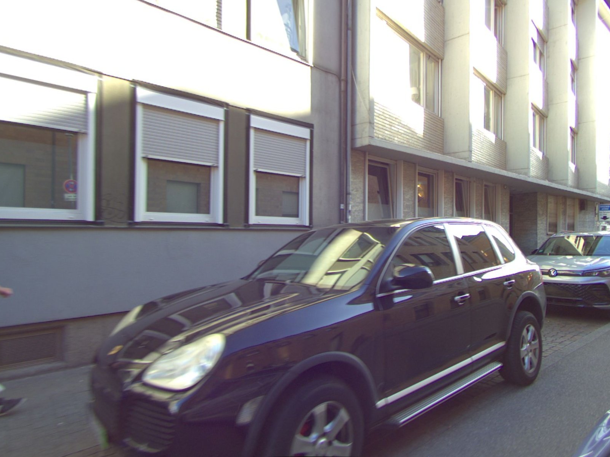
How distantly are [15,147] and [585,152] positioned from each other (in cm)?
1990

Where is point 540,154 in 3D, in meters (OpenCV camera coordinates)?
(8.08, -2.42, 12.70)

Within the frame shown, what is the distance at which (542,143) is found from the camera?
550 inches

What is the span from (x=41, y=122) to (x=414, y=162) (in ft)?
22.5

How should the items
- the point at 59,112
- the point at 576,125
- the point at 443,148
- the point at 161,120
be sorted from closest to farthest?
the point at 59,112
the point at 161,120
the point at 443,148
the point at 576,125

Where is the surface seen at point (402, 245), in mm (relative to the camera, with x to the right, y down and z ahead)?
(763, 125, 2945)

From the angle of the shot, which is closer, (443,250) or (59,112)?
(443,250)

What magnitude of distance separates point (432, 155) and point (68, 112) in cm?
654

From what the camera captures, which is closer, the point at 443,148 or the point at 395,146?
the point at 395,146

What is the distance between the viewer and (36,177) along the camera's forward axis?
4110mm

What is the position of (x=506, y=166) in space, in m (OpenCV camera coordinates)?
(6.21, -1.83, 11.46)

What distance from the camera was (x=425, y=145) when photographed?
28.1 feet

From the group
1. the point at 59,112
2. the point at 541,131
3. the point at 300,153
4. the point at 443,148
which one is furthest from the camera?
the point at 541,131

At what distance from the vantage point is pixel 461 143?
29.9ft

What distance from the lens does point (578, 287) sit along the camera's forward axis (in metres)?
6.67

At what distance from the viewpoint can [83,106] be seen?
14.2ft

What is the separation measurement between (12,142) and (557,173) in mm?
16493

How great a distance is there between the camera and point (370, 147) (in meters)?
7.17

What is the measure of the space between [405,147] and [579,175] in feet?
41.7

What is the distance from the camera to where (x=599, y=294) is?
6499mm

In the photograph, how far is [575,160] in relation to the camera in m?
16.1

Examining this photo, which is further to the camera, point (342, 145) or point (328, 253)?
point (342, 145)

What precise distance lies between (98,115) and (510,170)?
33.0 feet
